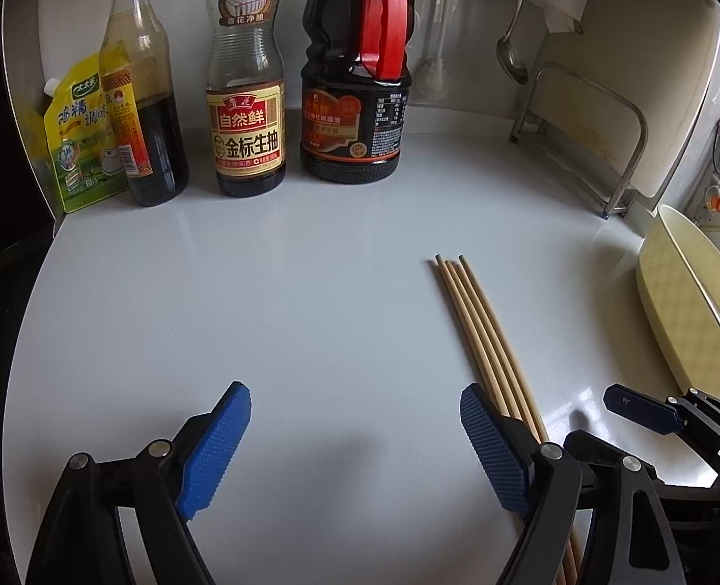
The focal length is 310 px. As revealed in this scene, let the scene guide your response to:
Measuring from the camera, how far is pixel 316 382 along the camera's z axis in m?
0.158

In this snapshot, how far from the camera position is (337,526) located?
0.111 metres

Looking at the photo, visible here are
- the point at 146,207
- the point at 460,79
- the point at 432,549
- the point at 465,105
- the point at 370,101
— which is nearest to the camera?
the point at 432,549

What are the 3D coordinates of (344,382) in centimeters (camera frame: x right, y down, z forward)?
(-0.8, 4.7, 15.9)

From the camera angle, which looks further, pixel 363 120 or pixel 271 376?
pixel 363 120

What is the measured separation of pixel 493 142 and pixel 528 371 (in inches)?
15.70

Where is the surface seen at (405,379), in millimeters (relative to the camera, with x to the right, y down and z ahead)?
(24, 47, 163)

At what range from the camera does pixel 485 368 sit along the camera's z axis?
166mm

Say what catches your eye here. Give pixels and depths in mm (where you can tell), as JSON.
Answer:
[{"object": "steel rack", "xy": [589, 134], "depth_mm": 311}, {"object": "yellow seasoning pouch", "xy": [79, 141]}]

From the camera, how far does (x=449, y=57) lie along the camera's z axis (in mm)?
323

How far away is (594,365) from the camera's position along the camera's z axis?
0.177 metres

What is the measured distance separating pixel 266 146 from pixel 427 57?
0.871 feet

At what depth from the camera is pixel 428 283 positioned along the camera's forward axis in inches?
8.27

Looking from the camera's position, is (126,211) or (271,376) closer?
(271,376)

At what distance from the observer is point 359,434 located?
0.142 meters

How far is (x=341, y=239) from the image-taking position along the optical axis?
0.230 meters

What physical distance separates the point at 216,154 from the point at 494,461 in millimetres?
279

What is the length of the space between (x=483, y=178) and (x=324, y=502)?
1.149 ft
